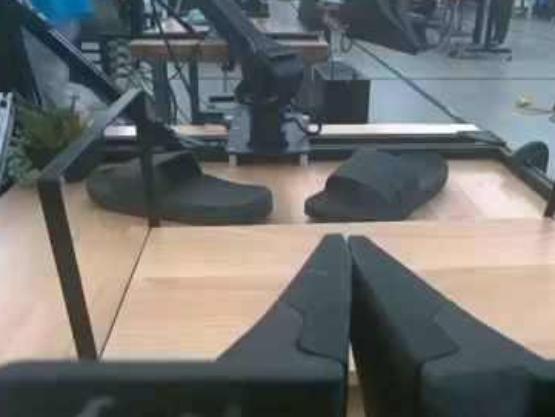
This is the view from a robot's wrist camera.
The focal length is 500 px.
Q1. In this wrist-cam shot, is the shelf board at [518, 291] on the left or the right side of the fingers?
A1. right

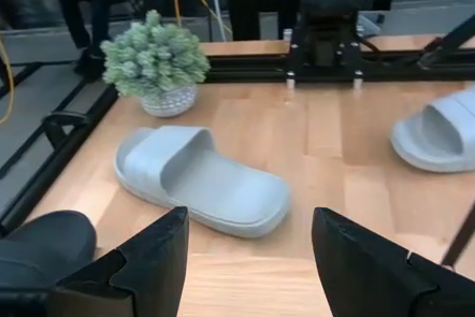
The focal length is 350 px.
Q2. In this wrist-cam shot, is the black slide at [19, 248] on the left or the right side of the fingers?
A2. left

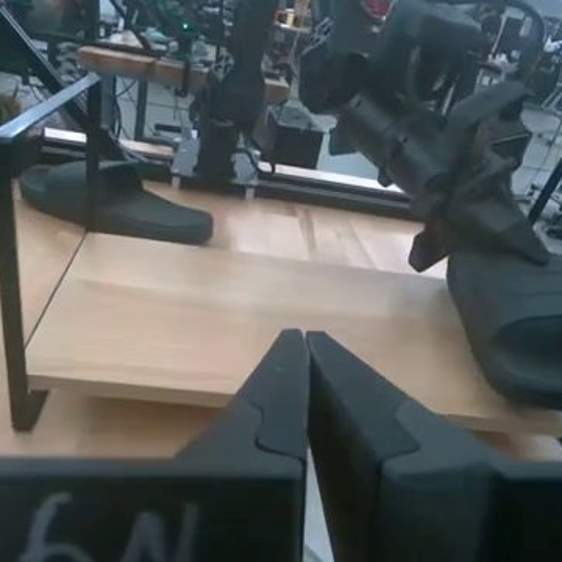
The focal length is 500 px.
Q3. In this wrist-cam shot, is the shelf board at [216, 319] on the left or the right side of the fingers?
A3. left

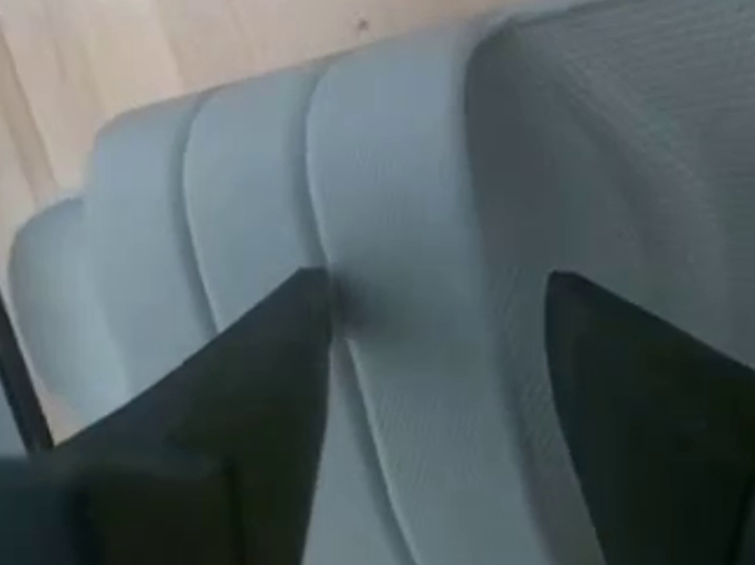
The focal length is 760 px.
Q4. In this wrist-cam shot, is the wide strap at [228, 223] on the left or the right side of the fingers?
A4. left

